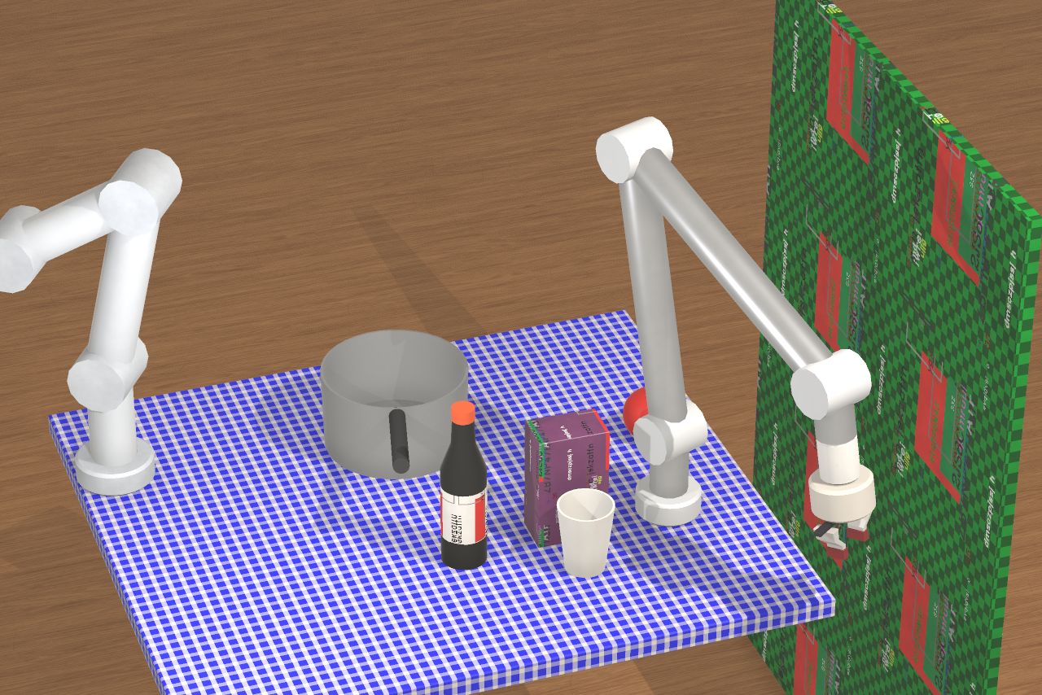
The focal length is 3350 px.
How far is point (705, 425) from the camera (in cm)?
436.1
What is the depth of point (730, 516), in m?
4.421
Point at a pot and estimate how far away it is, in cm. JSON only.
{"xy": [391, 402], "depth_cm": 464.6}
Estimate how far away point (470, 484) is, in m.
4.248
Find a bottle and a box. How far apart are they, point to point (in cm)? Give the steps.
Bottle: pixel (463, 494), depth: about 425.4 cm
Box: pixel (562, 466), depth: about 430.2 cm
Offset in the image plane: about 13.0 cm
Depth offset = 430.2 - 425.4 = 4.8 cm
Distance = sqrt(offset in the image plane^2 + depth offset^2) = sqrt(13.0^2 + 4.8^2) = 13.9 cm
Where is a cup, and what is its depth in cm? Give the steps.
Pixel: (585, 530)
Edge pixels: (586, 488), (586, 577)
Apparent size = 577 - 488 = 89 px
True size: about 11.4 cm
Distance from the camera = focal length * true size / apparent size = 3350 * 11.4 / 89 = 429.1 cm
